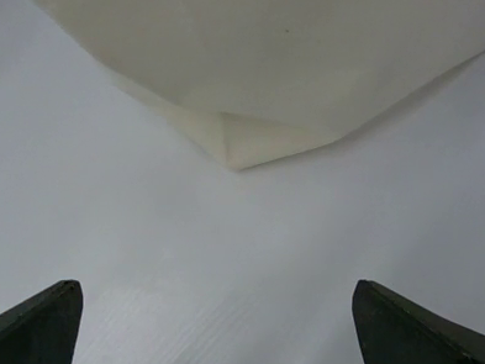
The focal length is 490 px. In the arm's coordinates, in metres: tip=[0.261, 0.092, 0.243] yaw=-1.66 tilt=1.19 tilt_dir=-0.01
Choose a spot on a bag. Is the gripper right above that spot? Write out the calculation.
Bag: at (269, 40)
Where the gripper would land: (277, 348)
Gap right in the picture ≈ 0.016 m
Gap up in the picture ≈ 0.137 m
Picture right, in the arm's axes = (cos(yaw), sin(yaw)) = (cos(-1.66), sin(-1.66)) = (-0.089, -0.996)
Picture up, in the arm's axes = (-sin(yaw), cos(yaw)) = (0.996, -0.089)
Move = gap right × picture right + gap up × picture up = 0.016 × (-0.089, -0.996) + 0.137 × (0.996, -0.089) = (0.135, -0.028) m
Target = tip + move = (0.261, 0.092) + (0.135, -0.028) = (0.396, 0.064) m
Distance to move = √(0.135² + (-0.028)²) = 0.138 m
Lined up (within 0.02 m)? 0.138 ≥ 0.02, so no
